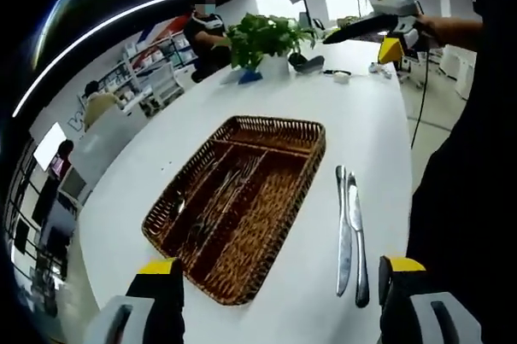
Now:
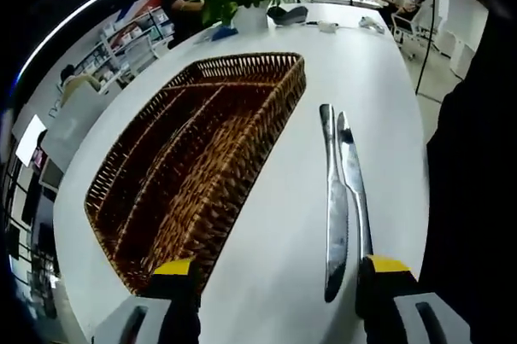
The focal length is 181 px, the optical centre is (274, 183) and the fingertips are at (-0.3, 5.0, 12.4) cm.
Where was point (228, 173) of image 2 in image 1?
[281, 220]
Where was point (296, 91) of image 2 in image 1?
[319, 156]
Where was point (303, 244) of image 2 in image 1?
[321, 267]
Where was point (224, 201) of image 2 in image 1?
[277, 237]
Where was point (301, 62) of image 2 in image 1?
[323, 132]
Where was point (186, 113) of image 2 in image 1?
[233, 163]
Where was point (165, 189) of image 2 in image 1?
[227, 226]
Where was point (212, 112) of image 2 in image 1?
[259, 170]
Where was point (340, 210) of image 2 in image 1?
[347, 242]
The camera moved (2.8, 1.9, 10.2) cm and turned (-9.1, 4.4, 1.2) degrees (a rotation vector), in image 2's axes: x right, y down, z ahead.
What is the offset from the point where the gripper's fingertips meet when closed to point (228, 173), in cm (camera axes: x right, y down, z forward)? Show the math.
In image 1: (281, 220)
Lens distortion: small
With the camera's turn undone = (281, 220) rotated by (9.1, -4.4, -1.2) degrees = (268, 191)
Disparity in x = 268 - 228 = 40 px
Pixels from centre = 268 - 274 = -6 px
Depth = (focal length * move right - pixels from centre * move ahead) / disparity = (181 * 2.8 - (-6) * 10.2) / 40 = (506.8 - (-61.2)) / 40 = 568 / 40 = 14.2 cm
Right of the camera = (x - centre x) * depth / focal length = (228 - 274) * 14.2 / 181 = -3.6 cm
Down from the camera = (y - centre y) * depth / focal length = (173 - 183) * 14.2 / 181 = -0.8 cm
From the fingertips = (right, down, depth) - fingertips = (-3.6, -0.8, 14.2) - (-0.3, 5.0, 12.4) = (-3.3, -5.8, 1.8) cm
Is that point where the fingertips would close? no
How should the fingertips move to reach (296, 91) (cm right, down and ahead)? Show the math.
In image 1: (319, 156)
Lens distortion: too large to triangulate
Depth ≈ 21.9 cm
Right of the camera ≈ 2.9 cm
Down from the camera ≈ -12.4 cm
From the fingertips = (right, down, depth) - fingertips = (2.9, -12.4, 21.9) - (-0.3, 5.0, 12.4) = (3.2, -17.4, 9.5) cm
Is that point where the fingertips would close? no
